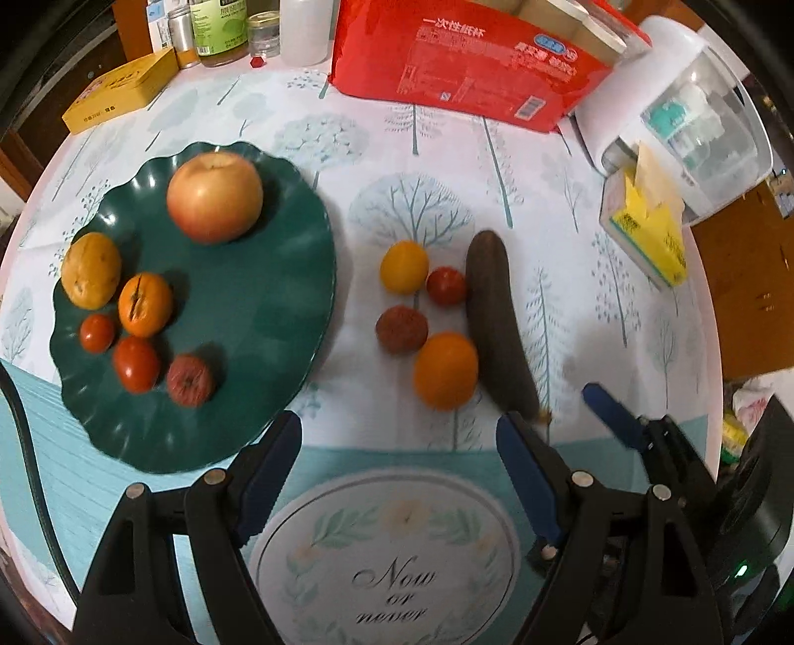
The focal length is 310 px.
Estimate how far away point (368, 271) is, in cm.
20.9
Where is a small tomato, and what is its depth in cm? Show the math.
Location: (444, 287)
Opposite edges: (442, 266), (449, 307)
Apparent size = sqrt((449 - 442)^2 + (307 - 266)^2) = 42 px
Real size: about 2.7 cm
Depth = focal length * real size / apparent size = 310 * 2.7 / 42 = 19.9 cm
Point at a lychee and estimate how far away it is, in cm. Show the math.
Location: (400, 331)
Opposite edges: (375, 330), (428, 330)
Apparent size = 428 - 375 = 53 px
Real size: about 3.2 cm
Depth = focal length * real size / apparent size = 310 * 3.2 / 53 = 18.7 cm
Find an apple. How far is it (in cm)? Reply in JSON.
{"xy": [215, 198], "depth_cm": 13.9}
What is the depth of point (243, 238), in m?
0.190
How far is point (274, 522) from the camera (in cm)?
16.0
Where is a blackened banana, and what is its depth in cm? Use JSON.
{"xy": [499, 328], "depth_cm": 18.6}
